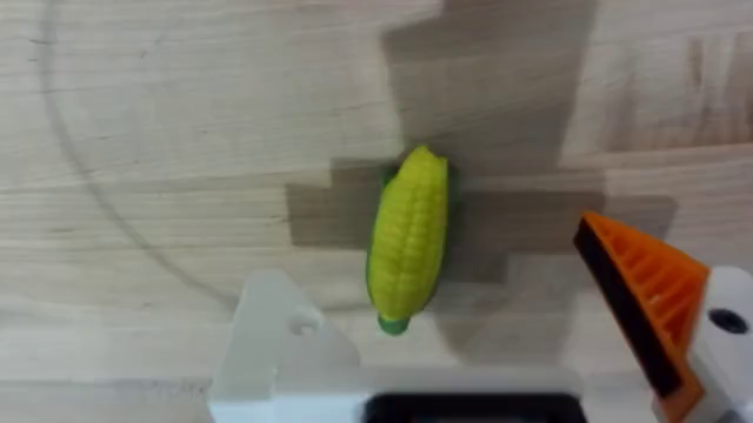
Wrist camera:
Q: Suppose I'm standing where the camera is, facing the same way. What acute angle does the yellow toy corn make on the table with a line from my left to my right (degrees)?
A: 80°
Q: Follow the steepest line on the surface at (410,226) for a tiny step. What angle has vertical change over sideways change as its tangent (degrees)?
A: 22°
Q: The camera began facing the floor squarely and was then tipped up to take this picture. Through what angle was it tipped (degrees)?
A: 27°
